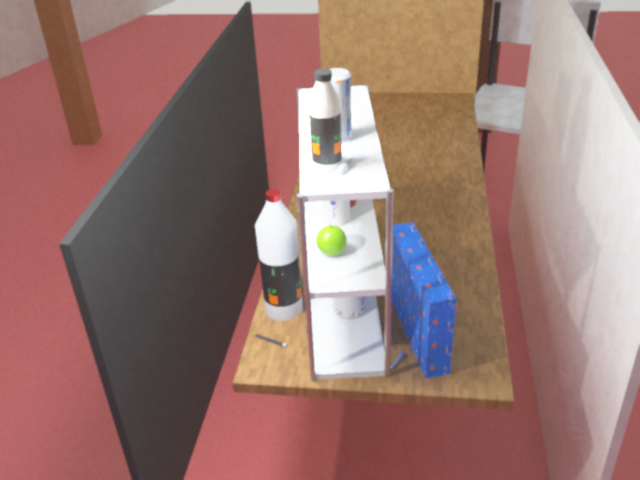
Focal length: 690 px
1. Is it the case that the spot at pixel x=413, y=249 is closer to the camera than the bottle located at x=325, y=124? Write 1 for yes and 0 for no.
0
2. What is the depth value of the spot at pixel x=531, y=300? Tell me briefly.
It's roughly 2.32 metres from the lens.
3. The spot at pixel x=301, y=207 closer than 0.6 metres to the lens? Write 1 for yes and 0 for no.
0
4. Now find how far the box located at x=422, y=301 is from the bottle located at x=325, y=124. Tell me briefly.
Approximately 0.40 metres.
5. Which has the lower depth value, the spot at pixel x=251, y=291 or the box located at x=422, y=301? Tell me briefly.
The box located at x=422, y=301 is the nearer one.
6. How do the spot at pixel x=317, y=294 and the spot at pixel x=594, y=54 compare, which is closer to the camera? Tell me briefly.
The spot at pixel x=317, y=294 is nearer.
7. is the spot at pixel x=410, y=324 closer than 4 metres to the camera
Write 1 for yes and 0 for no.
1
